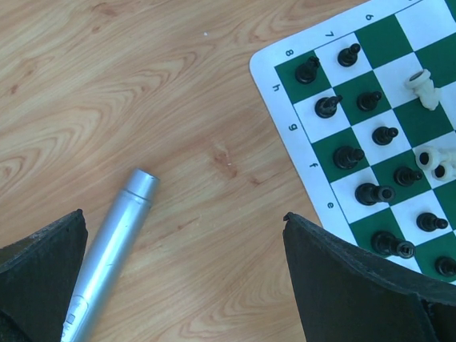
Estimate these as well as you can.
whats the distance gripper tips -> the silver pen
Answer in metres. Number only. 0.15
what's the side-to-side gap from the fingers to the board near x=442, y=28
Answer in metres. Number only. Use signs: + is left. -0.22
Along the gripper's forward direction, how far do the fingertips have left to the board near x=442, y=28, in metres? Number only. 0.20
